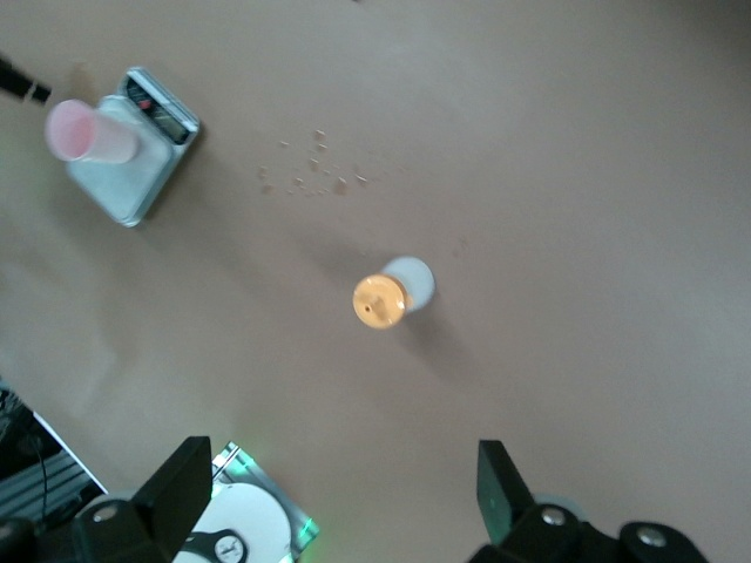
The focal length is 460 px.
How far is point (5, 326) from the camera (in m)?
0.819
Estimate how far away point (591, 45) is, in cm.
51.9
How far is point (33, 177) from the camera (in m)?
0.766
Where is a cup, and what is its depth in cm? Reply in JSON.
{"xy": [79, 134], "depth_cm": 58.9}
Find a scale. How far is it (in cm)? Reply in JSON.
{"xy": [126, 188], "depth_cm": 67.2}
